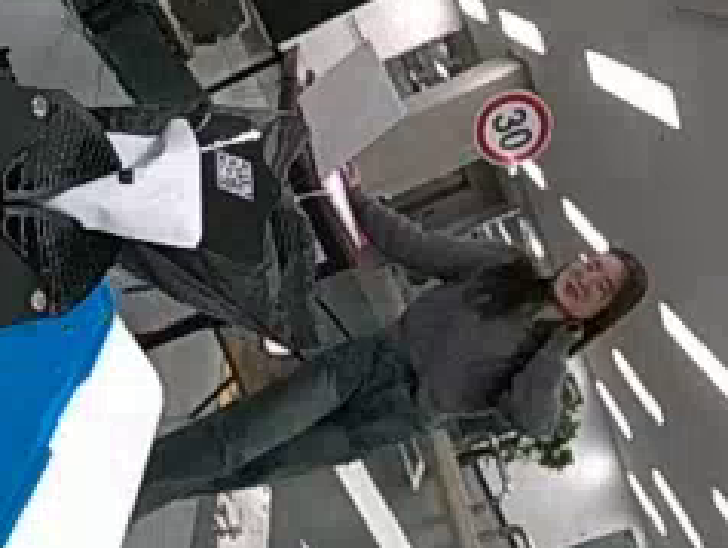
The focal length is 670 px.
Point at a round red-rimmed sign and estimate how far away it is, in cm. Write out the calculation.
Pixel: (515, 117)
Opposite edges: (475, 127), (552, 127)
Size in pixels = 552 − 475 = 77 px
True size ≈ 43.7 cm
Depth = focal length × true size ÷ size in pixels = 670 × 43.7 ÷ 77 = 380.2 cm
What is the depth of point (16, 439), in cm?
50.0
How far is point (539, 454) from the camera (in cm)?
742.5
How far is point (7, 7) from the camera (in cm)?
262.3
